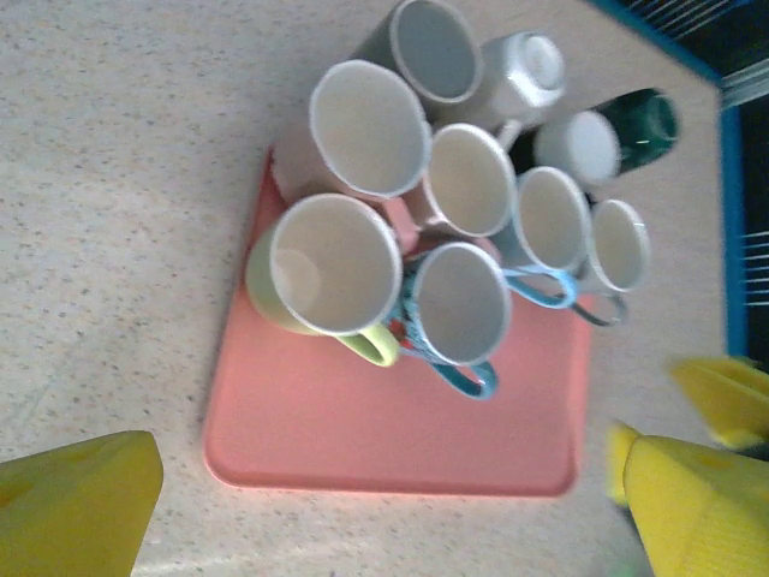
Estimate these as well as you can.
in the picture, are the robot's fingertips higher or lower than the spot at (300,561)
Higher
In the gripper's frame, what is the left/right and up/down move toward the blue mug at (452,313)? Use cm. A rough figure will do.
Right by 4 centimetres, down by 10 centimetres
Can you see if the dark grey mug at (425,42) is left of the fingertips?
Nope
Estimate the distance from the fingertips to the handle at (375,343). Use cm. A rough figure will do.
20 centimetres
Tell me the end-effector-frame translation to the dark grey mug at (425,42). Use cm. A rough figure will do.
Right by 2 centimetres, up by 8 centimetres, forward by 28 centimetres
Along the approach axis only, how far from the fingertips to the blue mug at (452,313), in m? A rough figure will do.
0.22 metres
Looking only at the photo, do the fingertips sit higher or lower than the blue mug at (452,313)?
Lower
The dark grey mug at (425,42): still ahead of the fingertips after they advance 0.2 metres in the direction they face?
Yep
